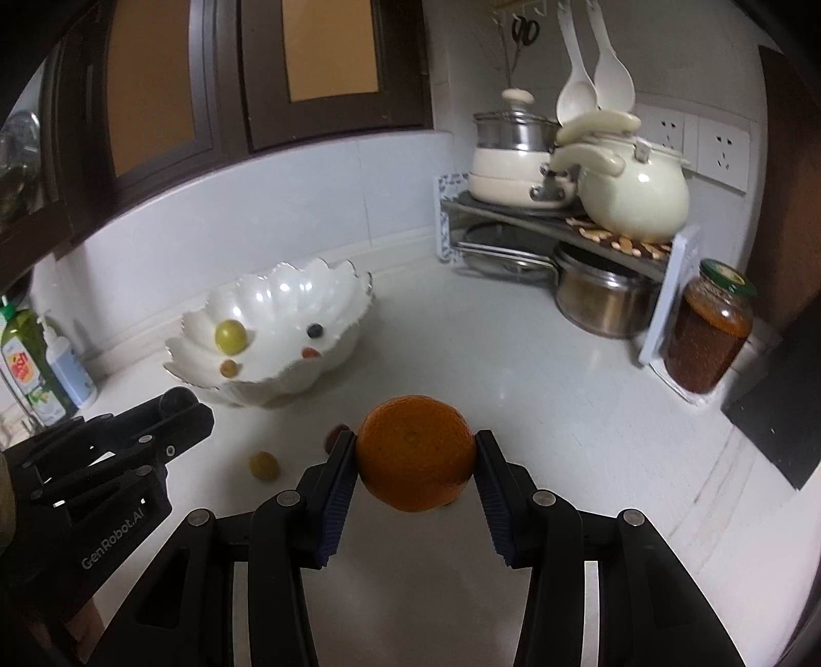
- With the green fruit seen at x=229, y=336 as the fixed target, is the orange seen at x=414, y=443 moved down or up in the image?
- up
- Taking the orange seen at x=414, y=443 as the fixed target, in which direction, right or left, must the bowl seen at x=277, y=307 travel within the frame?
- right
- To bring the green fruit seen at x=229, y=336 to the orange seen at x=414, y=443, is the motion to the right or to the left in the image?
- right
